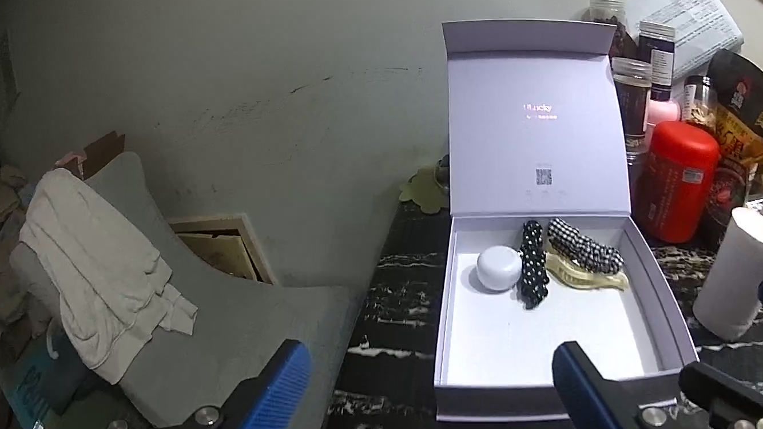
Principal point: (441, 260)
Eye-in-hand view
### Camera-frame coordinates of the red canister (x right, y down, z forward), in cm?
(31.1, -7.9, 35.9)

